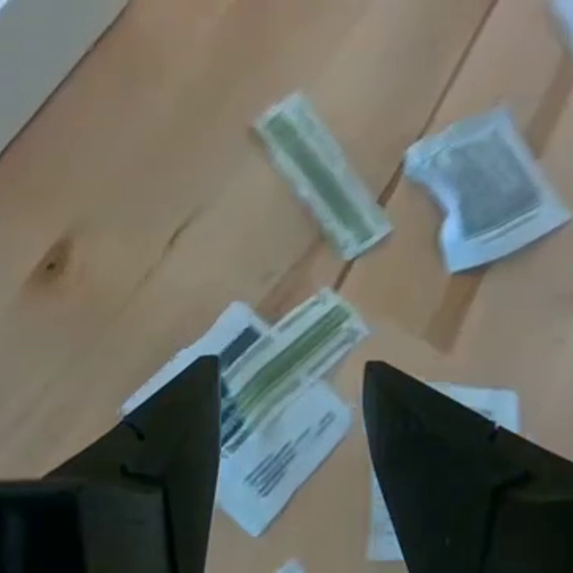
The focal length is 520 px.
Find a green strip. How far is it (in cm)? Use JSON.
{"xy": [280, 126], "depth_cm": 18.3}
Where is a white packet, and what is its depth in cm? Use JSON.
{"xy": [471, 161], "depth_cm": 18.7}
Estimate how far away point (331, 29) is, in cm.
19.6
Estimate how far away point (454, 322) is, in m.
0.178
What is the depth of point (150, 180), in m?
0.173
